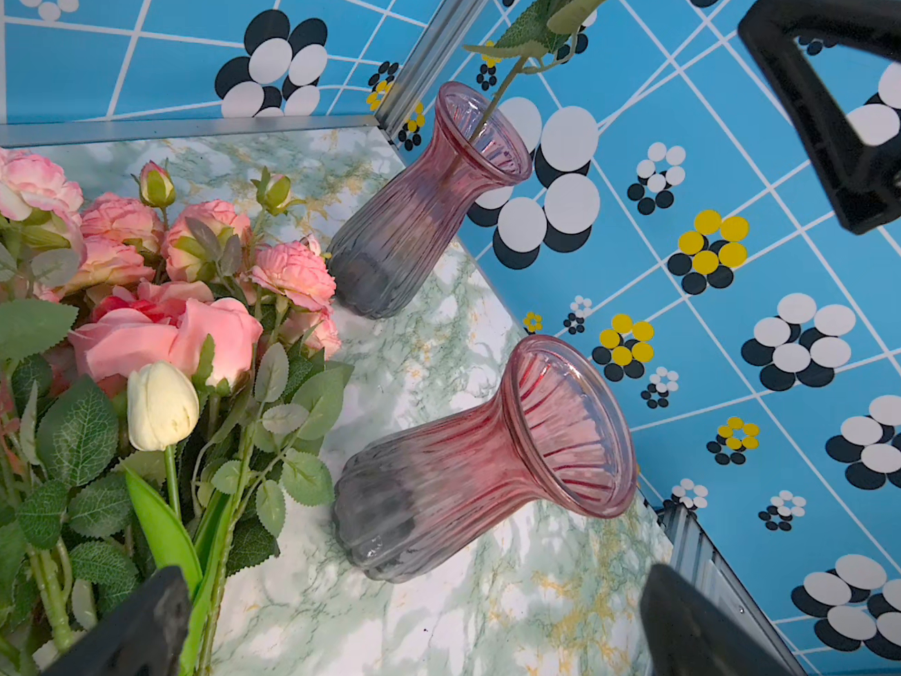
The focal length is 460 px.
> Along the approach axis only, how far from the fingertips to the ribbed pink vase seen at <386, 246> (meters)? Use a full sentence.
The remaining forward travel before the fingers are even with the ribbed pink vase seen at <386, 246> is 0.369 m.
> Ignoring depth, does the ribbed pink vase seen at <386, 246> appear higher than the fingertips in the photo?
Yes.
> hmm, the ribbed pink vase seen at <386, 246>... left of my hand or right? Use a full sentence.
In the photo, the ribbed pink vase seen at <386, 246> is found to the left of the gripper.
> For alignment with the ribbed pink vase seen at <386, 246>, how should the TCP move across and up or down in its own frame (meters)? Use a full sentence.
The in-plane displacement from the gripper axis to the ribbed pink vase seen at <386, 246> amounts to 0.018 m to the left and 0.048 m down.
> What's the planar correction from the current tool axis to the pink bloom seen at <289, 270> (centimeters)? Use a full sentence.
Aligning the claw with the pink bloom seen at <289, 270> in the gripper's own frame takes 8.6 cm to the left and 3.2 cm down.
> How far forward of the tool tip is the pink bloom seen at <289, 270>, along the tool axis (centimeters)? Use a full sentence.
In the gripper's forward direction, the gap from the tips to the pink bloom seen at <289, 270> measures 26.4 cm.
